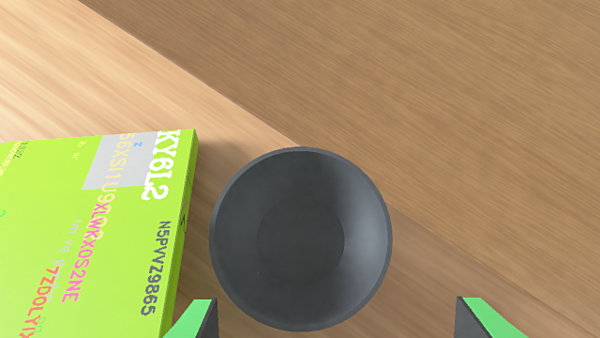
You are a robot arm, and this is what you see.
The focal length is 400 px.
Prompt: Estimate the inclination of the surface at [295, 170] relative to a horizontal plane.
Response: 52°

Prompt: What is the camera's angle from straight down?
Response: 16°

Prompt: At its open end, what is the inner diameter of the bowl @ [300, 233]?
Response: 8 cm

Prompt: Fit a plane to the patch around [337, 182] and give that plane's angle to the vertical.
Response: 39°

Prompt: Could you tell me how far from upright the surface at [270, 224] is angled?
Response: 90°

